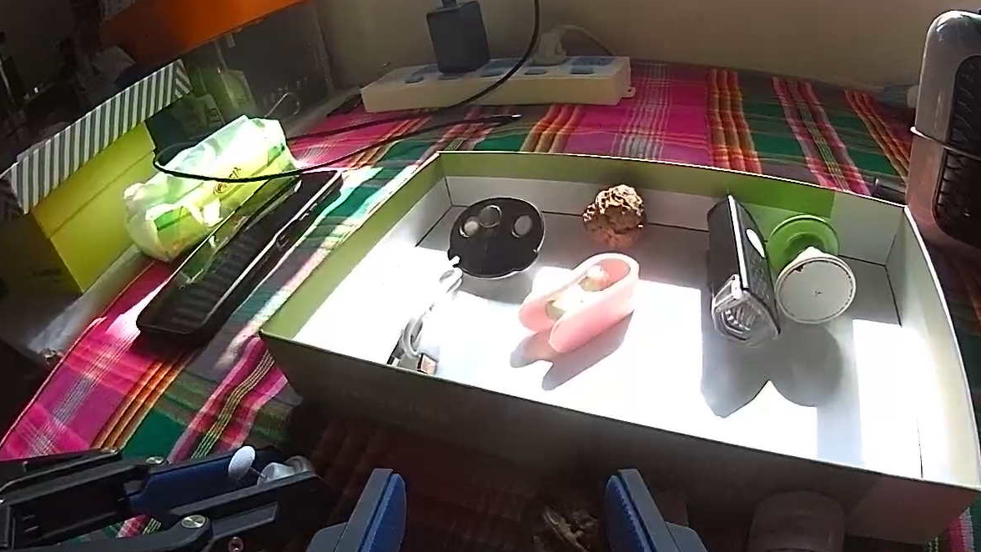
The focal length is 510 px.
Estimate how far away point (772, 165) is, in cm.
27.3
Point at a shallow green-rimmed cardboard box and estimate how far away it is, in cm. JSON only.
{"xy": [853, 409], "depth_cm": 15.1}
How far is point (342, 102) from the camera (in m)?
0.529
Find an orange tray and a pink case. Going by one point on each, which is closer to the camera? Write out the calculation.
Orange tray: at (209, 2), depth ≈ 34.8 cm
Pink case: at (612, 303), depth ≈ 19.2 cm
Compare the depths: 19.2 < 34.8
Closer to the camera: pink case
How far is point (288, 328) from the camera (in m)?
0.187
